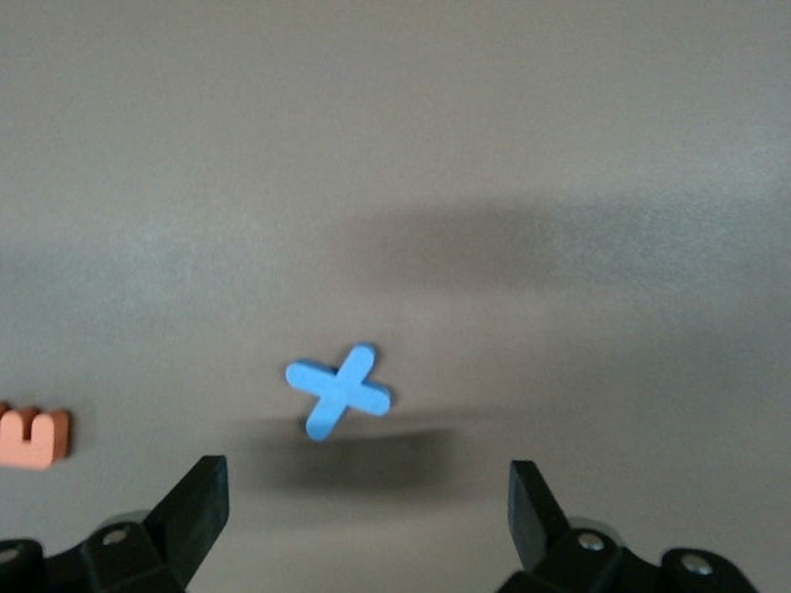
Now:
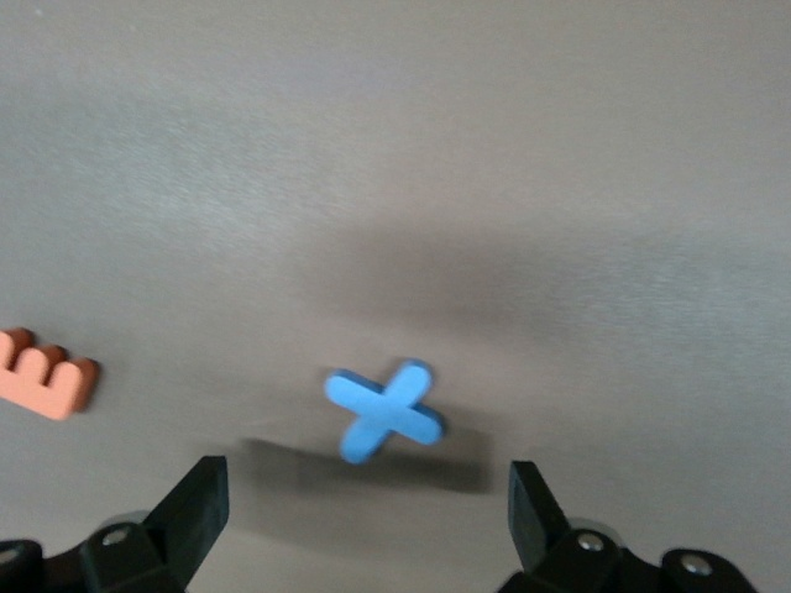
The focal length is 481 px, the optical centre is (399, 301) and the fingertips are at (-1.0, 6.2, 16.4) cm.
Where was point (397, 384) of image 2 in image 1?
[349, 365]
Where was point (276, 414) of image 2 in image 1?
[242, 412]
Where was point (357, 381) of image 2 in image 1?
[314, 366]
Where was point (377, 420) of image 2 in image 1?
[333, 399]
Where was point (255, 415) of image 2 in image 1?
[222, 419]
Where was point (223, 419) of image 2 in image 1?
[193, 428]
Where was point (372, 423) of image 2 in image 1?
[330, 402]
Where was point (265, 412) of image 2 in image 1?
[231, 413]
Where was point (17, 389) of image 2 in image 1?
[3, 450]
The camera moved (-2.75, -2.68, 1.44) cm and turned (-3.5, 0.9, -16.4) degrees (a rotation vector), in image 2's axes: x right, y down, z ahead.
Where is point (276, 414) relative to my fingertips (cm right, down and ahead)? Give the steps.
In image 1: (242, 412)
Lens distortion: small
With the camera's turn undone = (242, 412) rotated by (3.5, -0.9, 16.4) degrees = (214, 333)
Shift in y = 333 − 414 = -81 px
Pixels from centre = 333 − 301 = 32 px
Depth = (focal length × move down − pixels from centre × move ahead) / shift = (481 × (-2.68) − 32 × 1.44) / (-81) = (-1289.08 − 46.08) / (-81) = -1335.16 / (-81) = 16.5 cm
Right of the camera = (x − centre x) × depth / focal length = (276 − 399) × 16.5 / 481 = -4.2 cm
Down from the camera = (y − centre y) × depth / focal length = (414 − 301) × 16.5 / 481 = 3.9 cm
Offset = (right, down, depth) − fingertips = (-4.2, 3.9, 16.5) − (-1.0, 6.2, 16.4) = (-3.2, -2.3, 0.1) cm
Between the fingers? no
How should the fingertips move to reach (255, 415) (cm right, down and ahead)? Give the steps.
In image 1: (222, 419)
Lens distortion: small
With the camera's turn undone = (222, 419) rotated by (3.5, -0.9, 16.4) degrees = (193, 334)
Shift in y = 334 − 415 = -81 px
Pixels from centre = 334 − 301 = 33 px
Depth = (focal length × move down − pixels from centre × move ahead) / shift = (481 × (-2.68) − 33 × 1.44) / (-81) = (-1289.08 − 47.52) / (-81) = -1336.6 / (-81) = 16.5 cm
Right of the camera = (x − centre x) × depth / focal length = (255 − 399) × 16.5 / 481 = -4.9 cm
Down from the camera = (y − centre y) × depth / focal length = (415 − 301) × 16.5 / 481 = 3.9 cm
Offset = (right, down, depth) − fingertips = (-4.9, 3.9, 16.5) − (-1.0, 6.2, 16.4) = (-3.9, -2.3, 0.1) cm
Between the fingers? no
